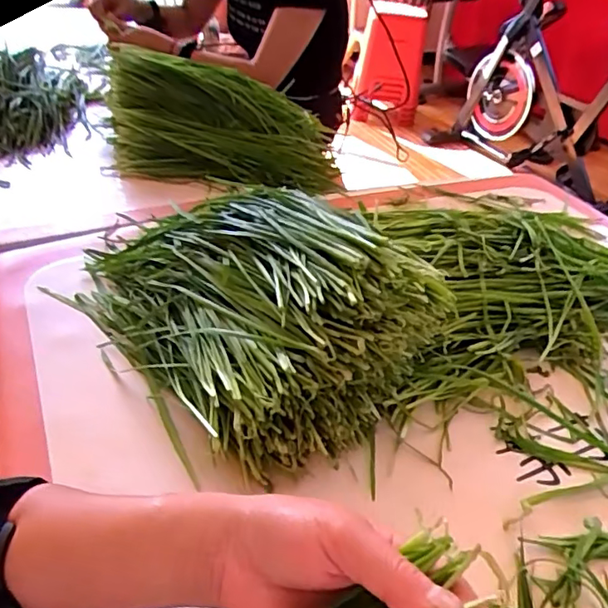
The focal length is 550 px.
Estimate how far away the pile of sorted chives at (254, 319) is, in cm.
47.2
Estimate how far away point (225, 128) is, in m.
0.73
